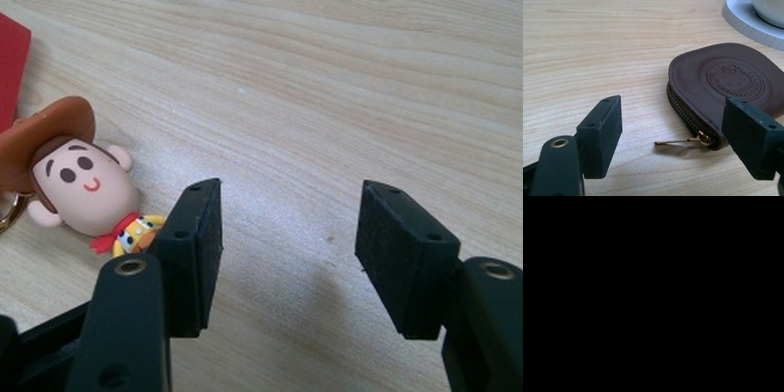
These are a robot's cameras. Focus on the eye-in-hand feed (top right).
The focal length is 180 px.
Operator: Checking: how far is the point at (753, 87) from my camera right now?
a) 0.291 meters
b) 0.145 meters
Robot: b
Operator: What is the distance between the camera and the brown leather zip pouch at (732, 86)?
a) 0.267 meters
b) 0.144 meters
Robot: b
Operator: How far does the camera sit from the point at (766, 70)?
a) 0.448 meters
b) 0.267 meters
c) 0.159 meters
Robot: c
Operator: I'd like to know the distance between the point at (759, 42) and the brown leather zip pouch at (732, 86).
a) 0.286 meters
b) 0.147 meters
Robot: b
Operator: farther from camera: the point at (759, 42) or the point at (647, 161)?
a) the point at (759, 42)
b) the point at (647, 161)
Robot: a
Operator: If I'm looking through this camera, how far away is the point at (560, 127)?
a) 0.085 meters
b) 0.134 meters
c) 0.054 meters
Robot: b
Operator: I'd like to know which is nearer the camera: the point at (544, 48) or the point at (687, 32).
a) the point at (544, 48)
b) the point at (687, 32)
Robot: a
